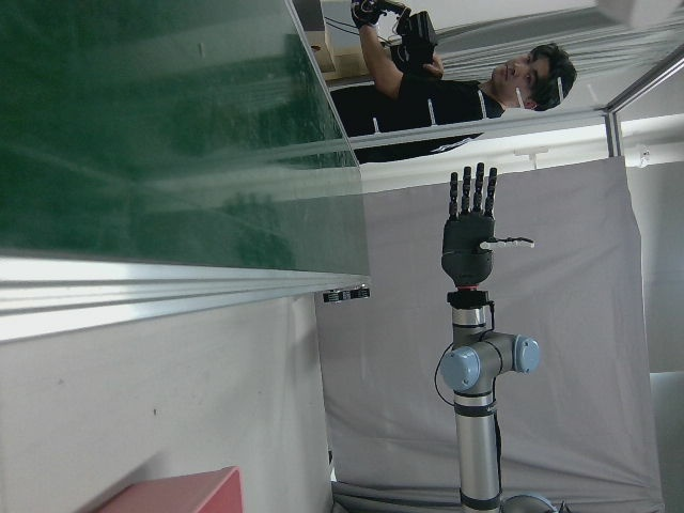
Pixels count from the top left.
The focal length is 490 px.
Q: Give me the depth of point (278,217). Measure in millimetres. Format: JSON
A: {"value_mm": 346}
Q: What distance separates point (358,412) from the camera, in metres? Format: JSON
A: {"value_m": 1.50}
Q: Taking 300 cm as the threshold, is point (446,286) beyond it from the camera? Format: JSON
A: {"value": false}
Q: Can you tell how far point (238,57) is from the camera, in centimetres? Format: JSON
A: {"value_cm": 29}
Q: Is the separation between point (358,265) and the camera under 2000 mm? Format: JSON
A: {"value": true}
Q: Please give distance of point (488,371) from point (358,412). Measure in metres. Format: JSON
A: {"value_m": 0.64}
